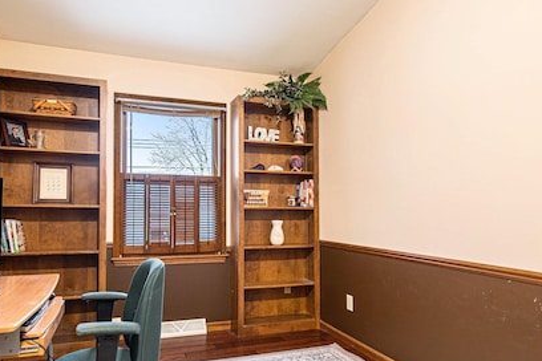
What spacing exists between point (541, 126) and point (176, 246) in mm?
2829

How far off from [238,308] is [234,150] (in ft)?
4.88

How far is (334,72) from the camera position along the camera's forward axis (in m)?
3.54

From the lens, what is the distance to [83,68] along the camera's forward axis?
127 inches

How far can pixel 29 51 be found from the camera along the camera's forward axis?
121 inches

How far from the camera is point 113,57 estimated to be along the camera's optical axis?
10.9ft

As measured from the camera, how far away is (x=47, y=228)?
118 inches

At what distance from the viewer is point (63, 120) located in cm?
308

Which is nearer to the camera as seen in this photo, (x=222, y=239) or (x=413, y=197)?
(x=413, y=197)

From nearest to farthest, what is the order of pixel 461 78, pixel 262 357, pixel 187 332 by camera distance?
pixel 461 78, pixel 262 357, pixel 187 332

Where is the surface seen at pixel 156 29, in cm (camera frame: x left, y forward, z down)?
(96, 300, -125)

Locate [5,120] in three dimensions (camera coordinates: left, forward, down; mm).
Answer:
(2172, 2850, -492)

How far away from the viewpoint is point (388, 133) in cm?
282

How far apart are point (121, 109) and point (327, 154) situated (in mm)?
2000

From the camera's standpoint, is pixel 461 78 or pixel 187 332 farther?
pixel 187 332

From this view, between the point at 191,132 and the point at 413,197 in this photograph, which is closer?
the point at 413,197

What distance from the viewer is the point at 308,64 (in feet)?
12.5

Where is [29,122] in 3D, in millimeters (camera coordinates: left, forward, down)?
(2088, 3025, -497)

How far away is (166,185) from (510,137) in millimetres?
2658

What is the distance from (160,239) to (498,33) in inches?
116

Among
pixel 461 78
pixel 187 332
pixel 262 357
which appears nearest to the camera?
pixel 461 78

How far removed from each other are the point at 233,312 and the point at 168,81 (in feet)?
7.62

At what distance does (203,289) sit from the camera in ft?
11.3
